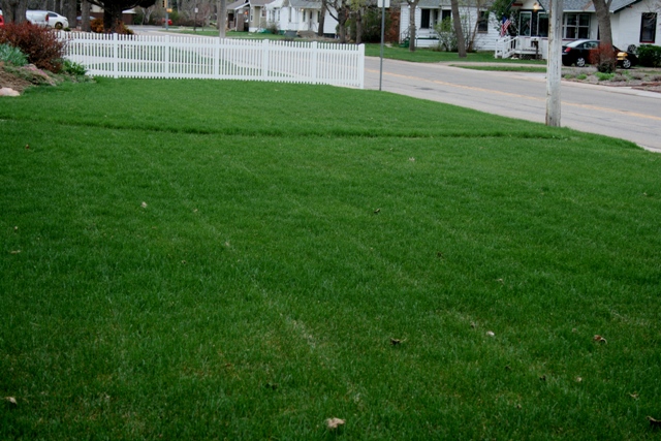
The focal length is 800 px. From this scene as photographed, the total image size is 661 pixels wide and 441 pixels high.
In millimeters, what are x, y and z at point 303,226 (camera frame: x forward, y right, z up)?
(7410, -252, -57)

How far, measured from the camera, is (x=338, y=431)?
3.82m

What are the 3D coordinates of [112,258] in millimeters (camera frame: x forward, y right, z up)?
(6113, -1661, -291)

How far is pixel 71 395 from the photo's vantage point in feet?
13.2

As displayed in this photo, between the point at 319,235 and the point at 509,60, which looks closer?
the point at 319,235

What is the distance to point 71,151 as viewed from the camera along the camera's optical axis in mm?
9930

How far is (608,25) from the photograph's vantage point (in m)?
41.0

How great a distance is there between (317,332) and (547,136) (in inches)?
397

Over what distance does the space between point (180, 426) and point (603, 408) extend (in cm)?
214

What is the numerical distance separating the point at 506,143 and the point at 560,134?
200cm

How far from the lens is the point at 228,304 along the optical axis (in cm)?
536

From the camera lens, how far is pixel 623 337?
512 centimetres

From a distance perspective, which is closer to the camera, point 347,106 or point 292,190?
point 292,190

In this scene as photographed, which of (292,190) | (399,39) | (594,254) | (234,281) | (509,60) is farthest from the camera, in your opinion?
(399,39)

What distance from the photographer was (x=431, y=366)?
15.0 feet

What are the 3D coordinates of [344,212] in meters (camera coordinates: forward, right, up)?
(7.94, 0.14, 0.08)

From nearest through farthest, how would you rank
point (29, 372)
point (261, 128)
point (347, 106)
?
point (29, 372), point (261, 128), point (347, 106)

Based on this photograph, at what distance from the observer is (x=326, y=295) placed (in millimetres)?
5605

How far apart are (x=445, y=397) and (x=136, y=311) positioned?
2.09 m

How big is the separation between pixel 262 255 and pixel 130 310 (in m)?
1.52

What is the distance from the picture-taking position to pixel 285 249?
6633 mm

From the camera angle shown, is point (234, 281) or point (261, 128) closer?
point (234, 281)

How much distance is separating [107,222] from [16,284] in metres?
1.72
